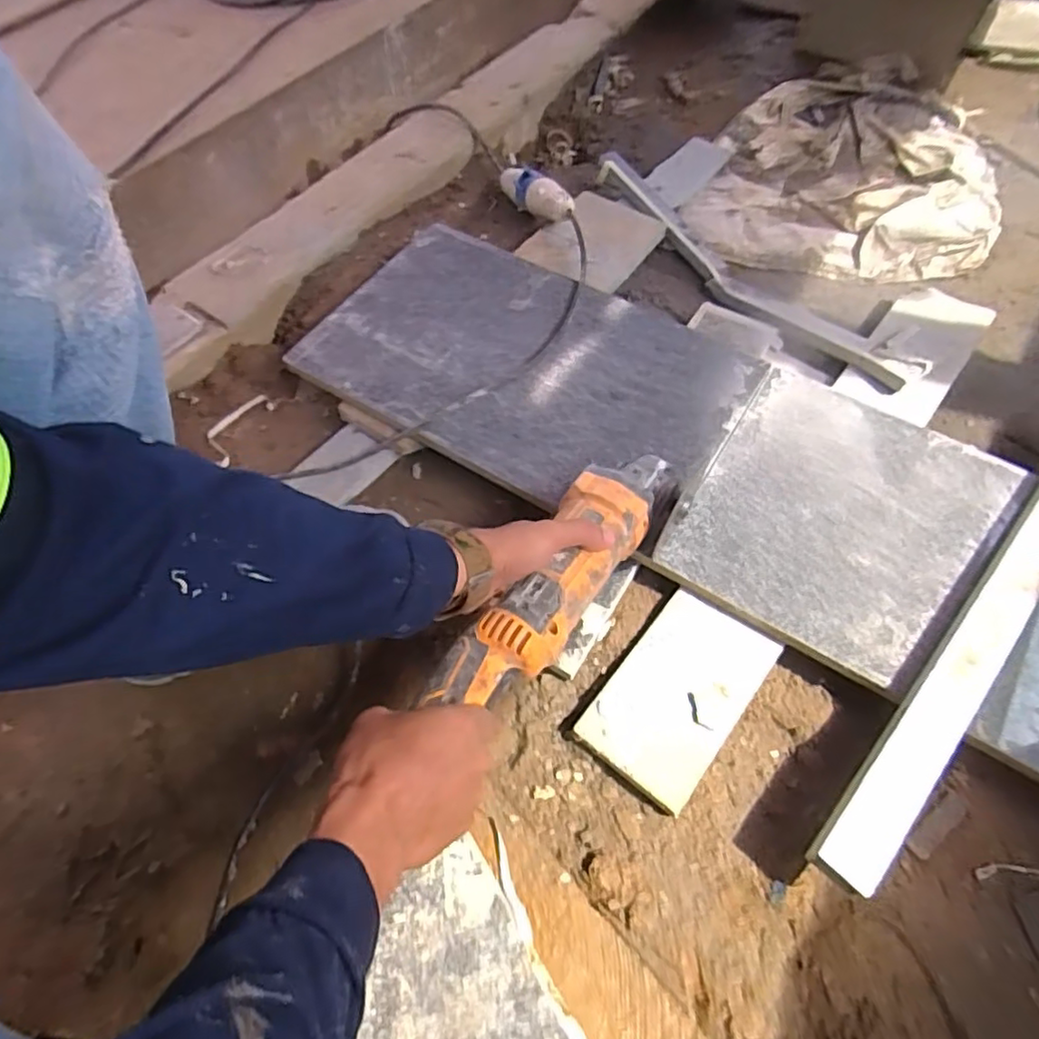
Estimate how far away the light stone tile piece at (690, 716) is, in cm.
56.0
